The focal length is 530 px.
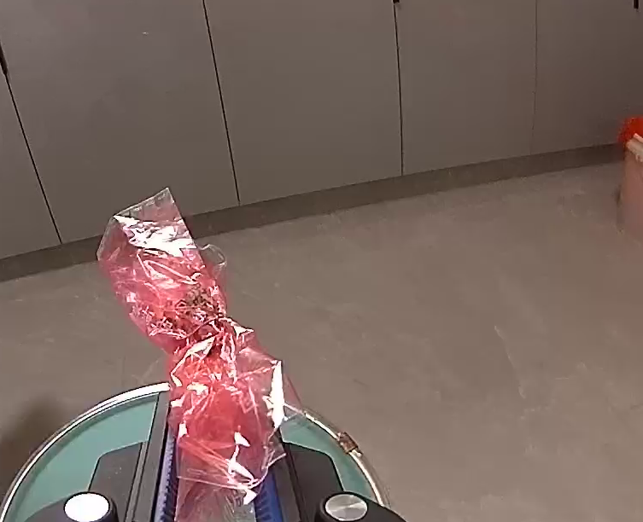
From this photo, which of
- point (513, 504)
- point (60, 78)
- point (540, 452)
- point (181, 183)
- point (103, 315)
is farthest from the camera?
point (181, 183)

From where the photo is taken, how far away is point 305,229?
125.4cm

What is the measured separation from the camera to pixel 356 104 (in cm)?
115.3

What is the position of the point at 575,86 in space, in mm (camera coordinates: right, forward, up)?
(732, 1298, 477)

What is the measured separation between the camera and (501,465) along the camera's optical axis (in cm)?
70.9

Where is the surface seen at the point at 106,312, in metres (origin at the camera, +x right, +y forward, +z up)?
(-0.448, 1.037, -0.108)

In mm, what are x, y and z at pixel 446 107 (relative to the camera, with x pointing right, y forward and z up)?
(313, 1221, 368)

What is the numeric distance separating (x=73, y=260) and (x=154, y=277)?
1137mm

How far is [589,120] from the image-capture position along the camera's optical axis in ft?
4.508

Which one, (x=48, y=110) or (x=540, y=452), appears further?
(x=48, y=110)

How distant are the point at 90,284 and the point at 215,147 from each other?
42.6 centimetres

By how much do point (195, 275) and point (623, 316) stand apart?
1.039m

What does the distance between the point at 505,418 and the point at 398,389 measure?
187mm

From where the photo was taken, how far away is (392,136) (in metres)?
1.223

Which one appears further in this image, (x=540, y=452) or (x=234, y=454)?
(x=540, y=452)

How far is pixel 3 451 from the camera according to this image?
0.740 m

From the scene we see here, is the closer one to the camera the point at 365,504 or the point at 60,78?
the point at 365,504

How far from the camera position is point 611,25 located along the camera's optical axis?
1.223 metres

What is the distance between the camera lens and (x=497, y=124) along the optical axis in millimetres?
1289

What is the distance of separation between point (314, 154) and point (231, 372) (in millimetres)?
1109

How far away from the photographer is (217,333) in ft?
0.451

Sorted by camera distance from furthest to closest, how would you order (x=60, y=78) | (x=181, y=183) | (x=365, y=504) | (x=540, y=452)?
(x=181, y=183) → (x=60, y=78) → (x=540, y=452) → (x=365, y=504)

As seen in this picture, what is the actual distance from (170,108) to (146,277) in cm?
97.0
